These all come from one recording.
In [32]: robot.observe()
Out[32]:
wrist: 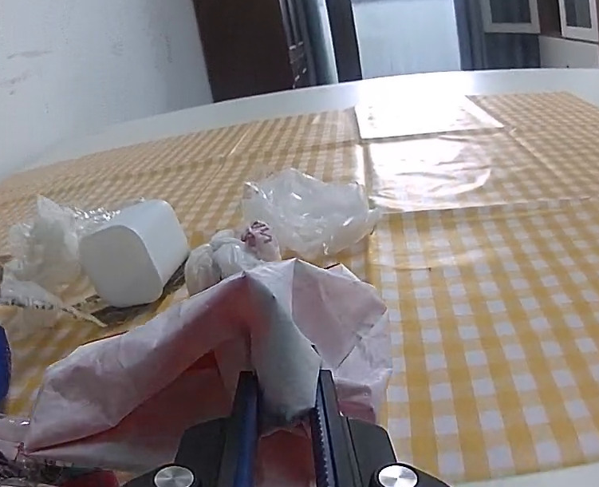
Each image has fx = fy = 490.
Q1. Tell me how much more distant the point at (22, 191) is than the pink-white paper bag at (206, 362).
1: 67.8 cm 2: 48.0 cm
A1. 1

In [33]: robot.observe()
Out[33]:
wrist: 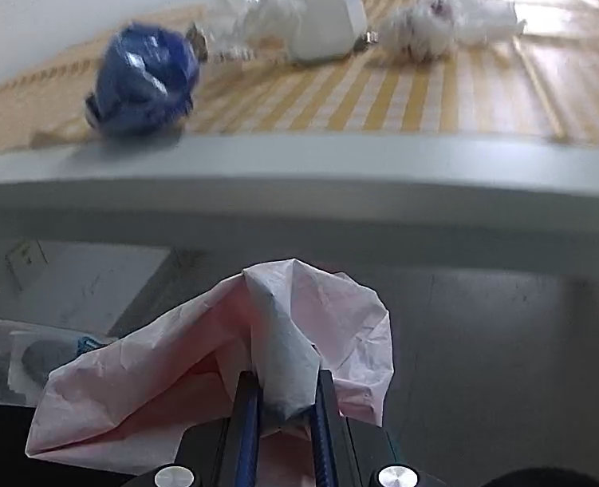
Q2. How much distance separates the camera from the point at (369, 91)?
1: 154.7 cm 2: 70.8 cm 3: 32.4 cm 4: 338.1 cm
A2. 3

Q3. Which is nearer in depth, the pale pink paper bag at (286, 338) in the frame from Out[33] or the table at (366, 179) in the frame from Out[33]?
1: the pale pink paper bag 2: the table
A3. 1

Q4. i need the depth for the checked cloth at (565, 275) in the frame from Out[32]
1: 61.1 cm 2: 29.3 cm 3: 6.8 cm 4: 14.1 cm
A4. 2

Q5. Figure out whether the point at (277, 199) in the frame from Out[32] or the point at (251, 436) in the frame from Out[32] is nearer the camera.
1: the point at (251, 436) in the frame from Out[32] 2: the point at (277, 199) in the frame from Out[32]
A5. 1

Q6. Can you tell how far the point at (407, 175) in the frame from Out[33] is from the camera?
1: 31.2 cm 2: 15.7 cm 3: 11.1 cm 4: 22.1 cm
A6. 4

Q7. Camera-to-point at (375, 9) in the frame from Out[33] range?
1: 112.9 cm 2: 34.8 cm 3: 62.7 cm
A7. 3

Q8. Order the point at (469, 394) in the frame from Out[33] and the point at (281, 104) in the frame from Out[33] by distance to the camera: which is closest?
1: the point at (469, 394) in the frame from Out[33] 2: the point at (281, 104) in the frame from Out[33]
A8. 2

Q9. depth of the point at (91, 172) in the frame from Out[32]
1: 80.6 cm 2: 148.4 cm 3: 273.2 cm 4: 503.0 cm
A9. 1

